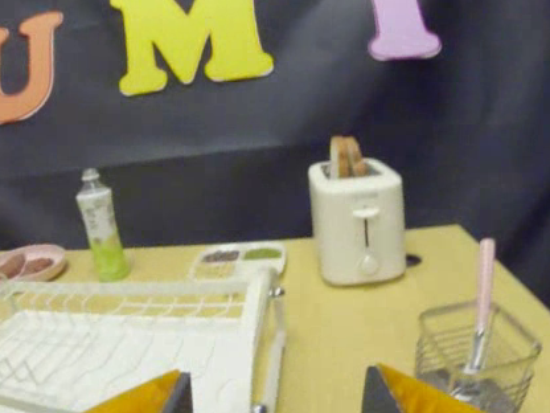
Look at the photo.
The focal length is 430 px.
Pixel <243, 129> and the dish rack near <90, 351> sit about 24.7 inches from each other.
From the camera's viewpoint, the closer of pixel <243, 129> and the dish rack near <90, 351> is the dish rack near <90, 351>.
The range from the camera to pixel <225, 28> is 34.1 inches.
